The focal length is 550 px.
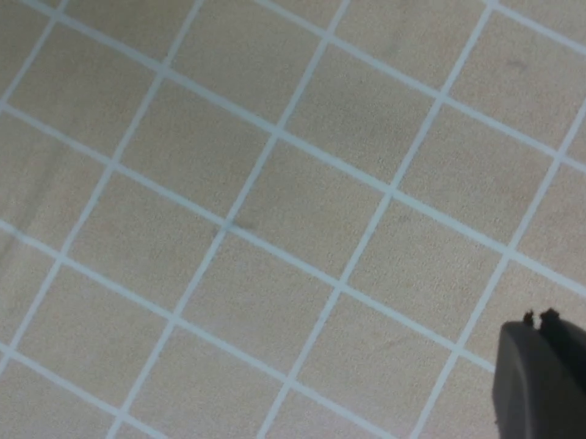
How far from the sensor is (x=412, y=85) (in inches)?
8.27

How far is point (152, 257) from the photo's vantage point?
21.3 centimetres

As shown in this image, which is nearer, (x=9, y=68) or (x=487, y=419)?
(x=487, y=419)

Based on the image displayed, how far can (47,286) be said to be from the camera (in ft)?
0.70

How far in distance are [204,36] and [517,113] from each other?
0.12 metres

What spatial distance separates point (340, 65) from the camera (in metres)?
0.21

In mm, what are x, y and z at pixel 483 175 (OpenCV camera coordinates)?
(71, -16, 205)

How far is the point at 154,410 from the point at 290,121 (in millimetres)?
120

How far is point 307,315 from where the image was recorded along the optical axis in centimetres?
20.6

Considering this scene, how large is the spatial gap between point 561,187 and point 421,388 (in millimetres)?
91

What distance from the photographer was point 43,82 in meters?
0.22

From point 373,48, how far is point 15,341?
17.6 cm

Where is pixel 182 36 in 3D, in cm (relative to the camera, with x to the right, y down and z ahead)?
(-4.2, -7.1, 21.8)

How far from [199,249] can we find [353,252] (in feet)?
0.19

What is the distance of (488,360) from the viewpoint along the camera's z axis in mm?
199

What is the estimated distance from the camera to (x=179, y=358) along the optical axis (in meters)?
0.21

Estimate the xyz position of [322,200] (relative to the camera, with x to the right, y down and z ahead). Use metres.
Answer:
(0.011, -0.007, 0.209)

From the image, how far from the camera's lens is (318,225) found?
208mm

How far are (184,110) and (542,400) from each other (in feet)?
0.56
